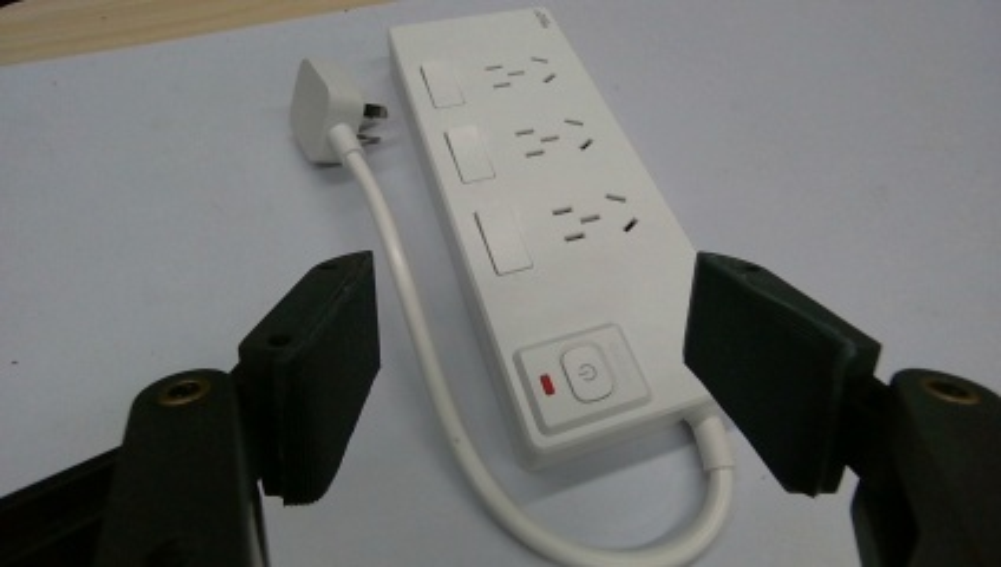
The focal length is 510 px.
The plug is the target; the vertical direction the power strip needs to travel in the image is up.
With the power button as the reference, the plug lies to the left in the picture.
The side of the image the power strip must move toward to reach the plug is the left.
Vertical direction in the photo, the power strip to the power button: down.
